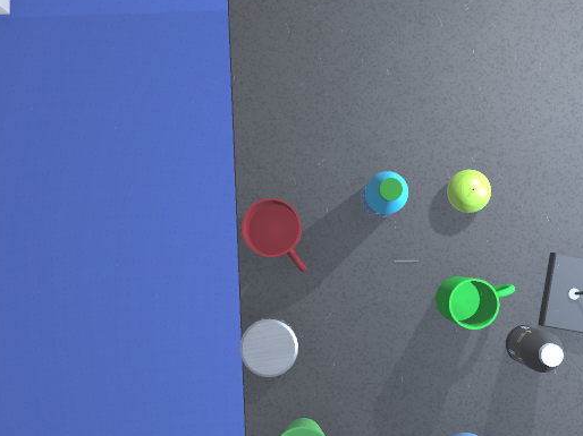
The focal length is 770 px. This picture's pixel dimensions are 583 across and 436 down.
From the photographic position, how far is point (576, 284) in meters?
1.13

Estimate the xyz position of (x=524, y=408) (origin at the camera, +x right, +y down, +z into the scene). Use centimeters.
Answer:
(35.3, 28.9, 114.7)

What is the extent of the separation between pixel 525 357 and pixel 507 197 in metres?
0.25

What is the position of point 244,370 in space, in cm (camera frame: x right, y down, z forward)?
(-7.0, 23.0, 116.0)

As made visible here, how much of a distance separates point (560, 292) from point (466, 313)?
142 millimetres

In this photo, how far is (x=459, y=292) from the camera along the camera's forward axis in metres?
1.15

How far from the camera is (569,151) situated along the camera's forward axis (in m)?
1.16

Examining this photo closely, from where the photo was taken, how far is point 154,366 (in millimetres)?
2064

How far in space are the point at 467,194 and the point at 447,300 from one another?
16.2 cm

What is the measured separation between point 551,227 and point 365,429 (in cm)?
41.8

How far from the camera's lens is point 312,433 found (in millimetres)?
1149

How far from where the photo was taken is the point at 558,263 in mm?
1129

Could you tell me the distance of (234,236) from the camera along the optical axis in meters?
2.08

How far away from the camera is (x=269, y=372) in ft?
3.69
